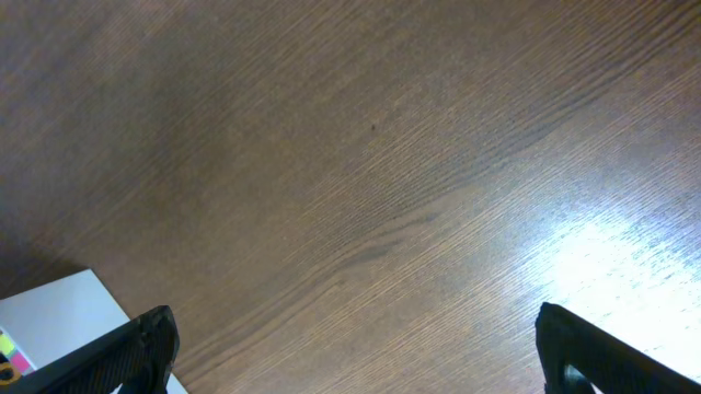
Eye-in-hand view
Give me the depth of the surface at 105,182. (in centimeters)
32.7 cm
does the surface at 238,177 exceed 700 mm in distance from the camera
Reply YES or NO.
NO
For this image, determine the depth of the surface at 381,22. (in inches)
11.6 in
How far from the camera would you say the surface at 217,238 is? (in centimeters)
32.2 cm
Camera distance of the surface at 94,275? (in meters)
0.333 m
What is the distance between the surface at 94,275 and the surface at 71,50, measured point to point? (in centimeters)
20.8 cm
